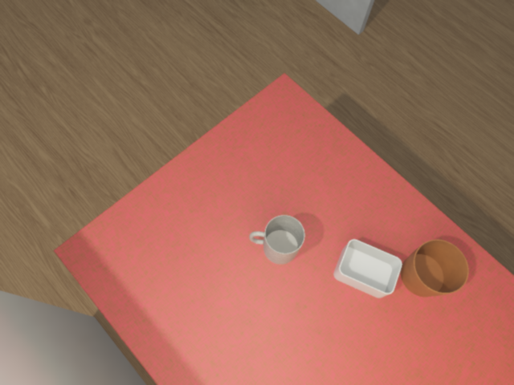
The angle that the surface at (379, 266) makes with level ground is 0°.
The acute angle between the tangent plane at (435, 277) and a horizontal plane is 0°.
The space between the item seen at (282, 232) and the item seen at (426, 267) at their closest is 22.7 centimetres.
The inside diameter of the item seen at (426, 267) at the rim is 10.8 centimetres.
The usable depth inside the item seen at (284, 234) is 10.1 centimetres.
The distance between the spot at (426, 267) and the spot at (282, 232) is 33.3 centimetres.
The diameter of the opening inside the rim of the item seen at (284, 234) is 8.0 centimetres.
